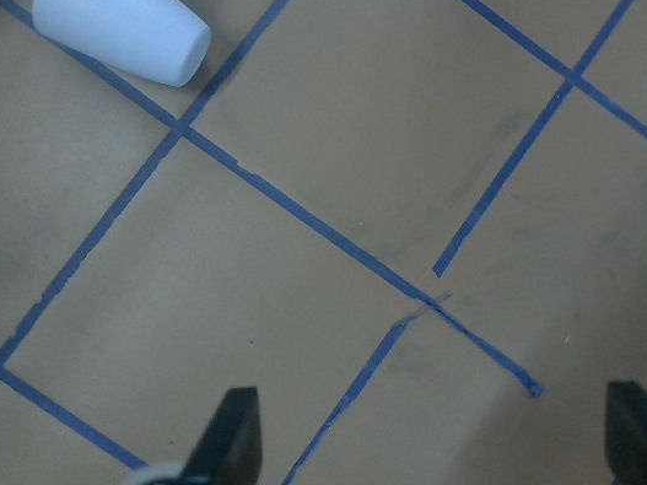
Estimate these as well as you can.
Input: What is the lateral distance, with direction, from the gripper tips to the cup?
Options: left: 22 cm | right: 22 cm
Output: left: 22 cm
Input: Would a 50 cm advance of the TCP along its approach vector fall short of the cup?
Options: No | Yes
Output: No
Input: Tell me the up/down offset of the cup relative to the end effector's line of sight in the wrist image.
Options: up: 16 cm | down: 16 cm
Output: up: 16 cm
